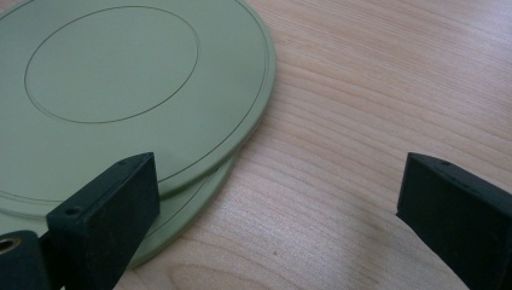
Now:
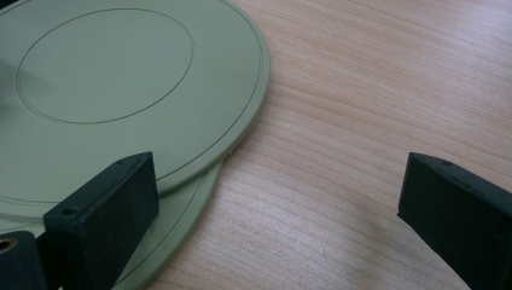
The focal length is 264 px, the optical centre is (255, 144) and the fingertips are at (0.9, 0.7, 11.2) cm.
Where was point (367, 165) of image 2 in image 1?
[380, 144]
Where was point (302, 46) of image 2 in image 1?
[319, 31]
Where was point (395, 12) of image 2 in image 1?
[412, 1]
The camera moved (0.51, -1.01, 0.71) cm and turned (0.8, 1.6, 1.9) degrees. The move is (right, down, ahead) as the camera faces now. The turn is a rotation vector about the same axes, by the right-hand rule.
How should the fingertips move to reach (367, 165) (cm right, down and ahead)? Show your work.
Match in image 1: (380, 144)
Lens distortion: small
Without the rotation = (380, 144) rotated by (-0.8, -1.6, -1.9) degrees = (371, 144)
Disparity in y = 144 - 165 = -21 px
Pixels from centre = 144 - 144 = 0 px
Depth = (focal length × move down - pixels from centre × move ahead) / disparity = (264 × (-1.01) - 0 × 0.71) / (-21) = (-266.64 - 0) / (-21) = -266.64 / (-21) = 12.7 cm
Right of the camera = (x - centre x) × depth / focal length = (367 - 255) × 12.7 / 264 = 5.4 cm
Down from the camera = (y - centre y) × depth / focal length = (165 - 144) × 12.7 / 264 = 1.0 cm
Offset = (right, down, depth) - fingertips = (5.4, 1.0, 12.7) - (0.9, 0.7, 11.2) = (4.5, 0.3, 1.5) cm
Is that point where the fingertips would close? maybe
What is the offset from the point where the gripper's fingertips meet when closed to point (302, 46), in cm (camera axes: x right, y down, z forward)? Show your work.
Match in image 1: (319, 31)
Lens distortion: small
Without the rotation = (319, 31) rotated by (-0.8, -1.6, -1.9) degrees = (307, 34)
Disparity in y = 34 - 46 = -12 px
Pixels from centre = 34 - 144 = -110 px
Depth = (focal length × move down - pixels from centre × move ahead) / disparity = (264 × (-1.01) - (-110) × 0.71) / (-12) = (-266.64 - (-78.1)) / (-12) = -188.54 / (-12) = 15.7 cm
Right of the camera = (x - centre x) × depth / focal length = (302 - 255) × 15.7 / 264 = 2.8 cm
Down from the camera = (y - centre y) × depth / focal length = (46 - 144) × 15.7 / 264 = -5.8 cm
Offset = (right, down, depth) - fingertips = (2.8, -5.8, 15.7) - (0.9, 0.7, 11.2) = (1.9, -6.5, 4.5) cm
Is that point where the fingertips would close? no
